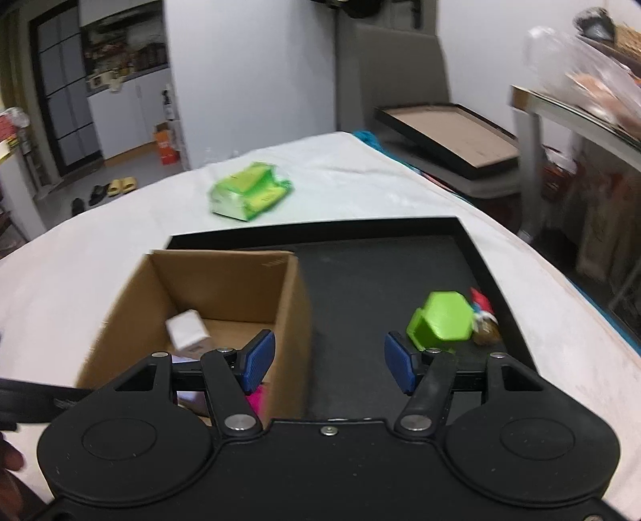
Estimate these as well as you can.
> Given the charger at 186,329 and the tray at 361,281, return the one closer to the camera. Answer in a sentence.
In the comparison between the charger at 186,329 and the tray at 361,281, the closer to the camera is the charger.
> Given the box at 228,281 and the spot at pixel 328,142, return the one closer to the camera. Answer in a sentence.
In the comparison between the box at 228,281 and the spot at pixel 328,142, the closer to the camera is the box at 228,281.
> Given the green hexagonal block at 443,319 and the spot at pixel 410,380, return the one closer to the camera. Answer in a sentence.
In the comparison between the green hexagonal block at 443,319 and the spot at pixel 410,380, the closer to the camera is the spot at pixel 410,380.
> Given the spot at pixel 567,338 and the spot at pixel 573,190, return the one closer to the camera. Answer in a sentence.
In the comparison between the spot at pixel 567,338 and the spot at pixel 573,190, the closer to the camera is the spot at pixel 567,338.
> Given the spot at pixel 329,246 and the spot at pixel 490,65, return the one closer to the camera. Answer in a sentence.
In the comparison between the spot at pixel 329,246 and the spot at pixel 490,65, the closer to the camera is the spot at pixel 329,246.
